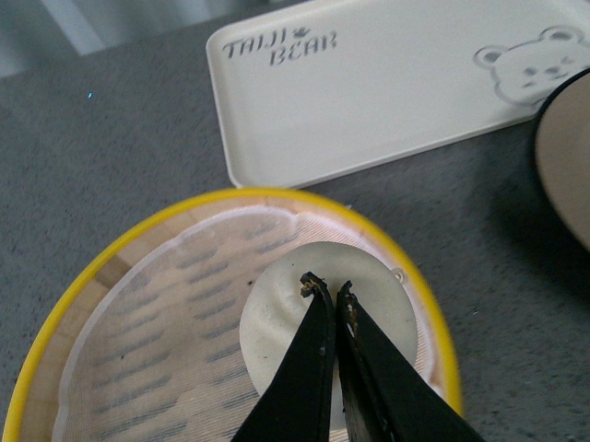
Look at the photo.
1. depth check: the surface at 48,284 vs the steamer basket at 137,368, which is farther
The surface at 48,284.
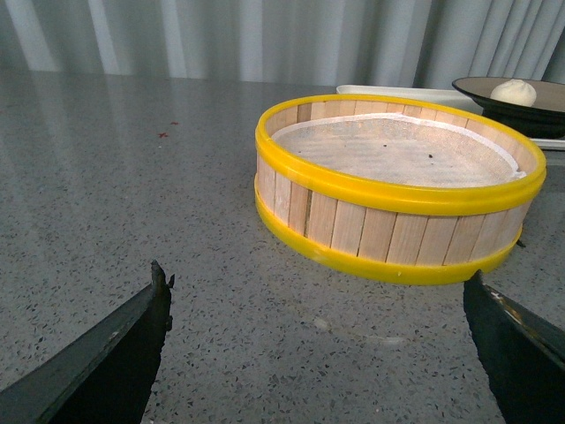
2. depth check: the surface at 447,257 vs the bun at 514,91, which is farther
The bun at 514,91.
